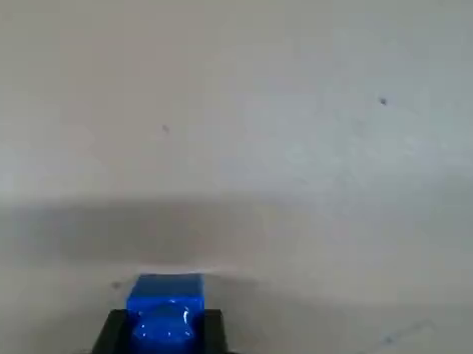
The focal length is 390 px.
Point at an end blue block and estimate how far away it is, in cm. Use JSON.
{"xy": [164, 304], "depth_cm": 14.9}
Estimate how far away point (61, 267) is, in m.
0.20
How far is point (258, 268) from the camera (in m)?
0.19
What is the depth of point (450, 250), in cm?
18.1
